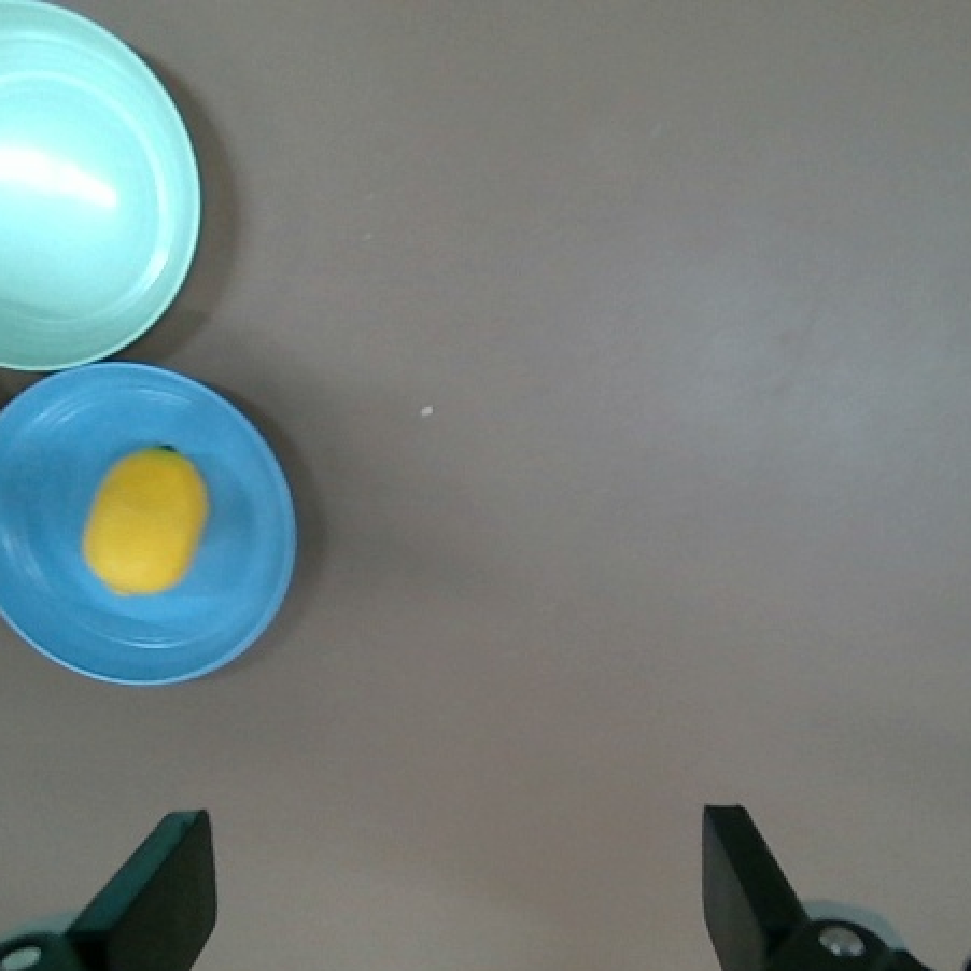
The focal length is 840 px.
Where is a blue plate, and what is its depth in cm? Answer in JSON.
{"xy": [50, 446], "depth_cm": 50.7}
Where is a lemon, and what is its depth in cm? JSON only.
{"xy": [147, 517], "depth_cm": 46.3}
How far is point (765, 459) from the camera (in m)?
0.514
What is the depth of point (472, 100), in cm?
47.6
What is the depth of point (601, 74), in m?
0.473
